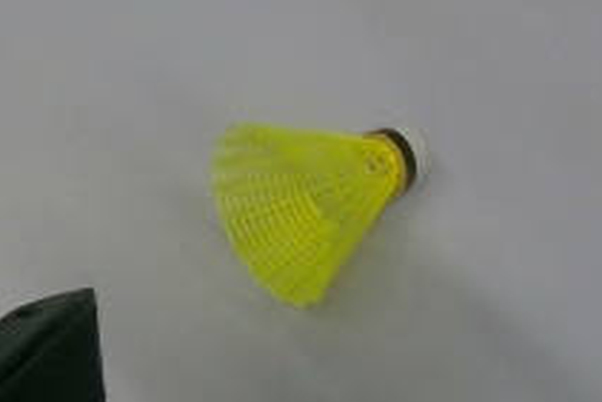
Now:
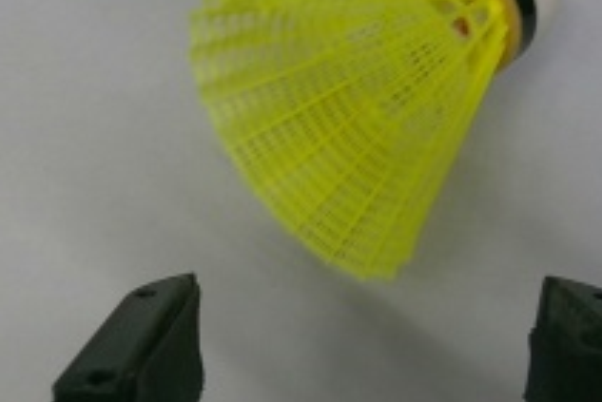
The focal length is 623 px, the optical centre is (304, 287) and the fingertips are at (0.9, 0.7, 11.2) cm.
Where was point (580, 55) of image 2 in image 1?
[448, 197]
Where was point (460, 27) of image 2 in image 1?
[371, 167]
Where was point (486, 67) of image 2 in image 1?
[383, 191]
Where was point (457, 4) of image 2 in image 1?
[370, 154]
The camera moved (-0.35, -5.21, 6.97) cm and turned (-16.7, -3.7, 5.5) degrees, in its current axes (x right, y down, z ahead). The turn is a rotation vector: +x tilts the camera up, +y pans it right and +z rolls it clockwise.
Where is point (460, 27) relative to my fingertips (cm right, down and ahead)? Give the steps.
Same point in image 1: (371, 167)
Lens distortion: small
With the camera's turn undone = (371, 167) rotated by (16.7, 3.7, -5.5) degrees = (399, -50)
Parallax in y = -50 - 27 = -77 px
Pixels from centre = -50 - 287 = -337 px
Depth = (focal length * move down - pixels from centre * move ahead) / parallax = (623 * (-5.21) - (-337) * 6.97) / (-77) = (-3245.83 - (-2348.89)) / (-77) = -896.94 / (-77) = 11.6 cm
Right of the camera = (x - centre x) * depth / focal length = (460 - 304) * 11.6 / 623 = 2.9 cm
Down from the camera = (y - centre y) * depth / focal length = (27 - 287) * 11.6 / 623 = -4.8 cm
From the fingertips = (right, down, depth) - fingertips = (2.9, -4.8, 11.6) - (0.9, 0.7, 11.2) = (2.0, -5.5, 0.4) cm
Between the fingers? no
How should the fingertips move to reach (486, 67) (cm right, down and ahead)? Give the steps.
Same point in image 1: (383, 191)
Lens distortion: small
With the camera's turn undone = (383, 191) rotated by (16.7, 3.7, -5.5) degrees = (414, -22)
Parallax in y = -22 - 67 = -89 px
Pixels from centre = -22 - 287 = -309 px
Depth = (focal length * move down - pixels from centre * move ahead) / parallax = (623 * (-5.21) - (-309) * 6.97) / (-89) = (-3245.83 - (-2153.73)) / (-89) = -1092.1 / (-89) = 12.3 cm
Right of the camera = (x - centre x) * depth / focal length = (486 - 304) * 12.3 / 623 = 3.6 cm
Down from the camera = (y - centre y) * depth / focal length = (67 - 287) * 12.3 / 623 = -4.3 cm
From the fingertips = (right, down, depth) - fingertips = (3.6, -4.3, 12.3) - (0.9, 0.7, 11.2) = (2.7, -5.0, 1.1) cm
Between the fingers? no
